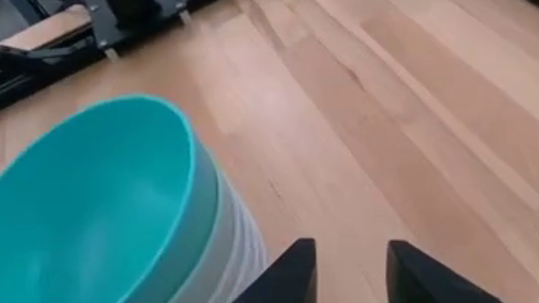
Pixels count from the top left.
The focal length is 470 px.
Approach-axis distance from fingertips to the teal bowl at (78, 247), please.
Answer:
15.0 cm.
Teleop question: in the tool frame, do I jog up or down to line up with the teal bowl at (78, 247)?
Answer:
Down.
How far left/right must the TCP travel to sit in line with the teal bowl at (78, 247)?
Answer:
Left 15.1 cm.
